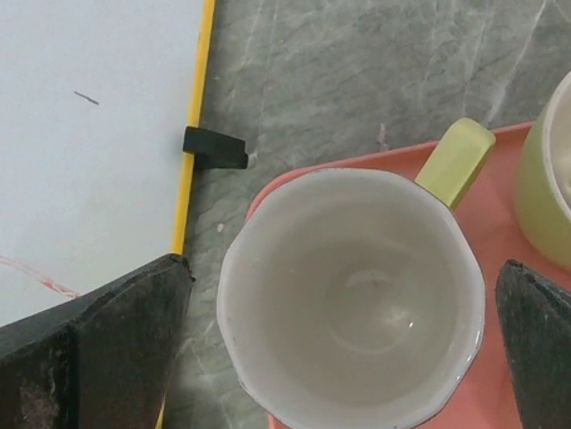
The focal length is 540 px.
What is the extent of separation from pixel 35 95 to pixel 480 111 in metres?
0.213

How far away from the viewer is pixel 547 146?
16.9 centimetres

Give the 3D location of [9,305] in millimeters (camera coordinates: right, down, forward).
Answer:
(-107, 35, 229)

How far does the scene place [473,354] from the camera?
0.151 m

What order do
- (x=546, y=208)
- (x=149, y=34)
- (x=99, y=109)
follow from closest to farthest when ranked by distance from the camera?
(x=546, y=208)
(x=99, y=109)
(x=149, y=34)

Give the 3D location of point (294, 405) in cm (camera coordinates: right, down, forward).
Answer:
(0.3, 5.7, 16.4)

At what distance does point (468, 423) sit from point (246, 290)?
14.5 centimetres

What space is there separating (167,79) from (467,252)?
0.611 feet

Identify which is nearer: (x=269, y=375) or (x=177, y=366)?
(x=269, y=375)

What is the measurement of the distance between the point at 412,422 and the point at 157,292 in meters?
0.079

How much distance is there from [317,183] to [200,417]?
166 mm

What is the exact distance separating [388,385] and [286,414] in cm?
3.4

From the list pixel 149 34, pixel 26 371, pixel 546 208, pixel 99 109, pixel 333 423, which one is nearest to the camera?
pixel 26 371

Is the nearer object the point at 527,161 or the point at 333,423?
the point at 333,423

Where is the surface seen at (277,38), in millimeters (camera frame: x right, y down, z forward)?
(-4, -102, 315)

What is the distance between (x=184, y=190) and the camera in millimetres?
284

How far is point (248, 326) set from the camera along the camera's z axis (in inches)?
7.02

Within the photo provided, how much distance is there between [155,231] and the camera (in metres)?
0.272

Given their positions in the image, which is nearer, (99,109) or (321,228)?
(321,228)

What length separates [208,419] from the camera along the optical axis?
284 mm

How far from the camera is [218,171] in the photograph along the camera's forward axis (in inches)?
12.11

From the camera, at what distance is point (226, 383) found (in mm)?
285

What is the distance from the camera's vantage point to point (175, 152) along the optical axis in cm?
28.3
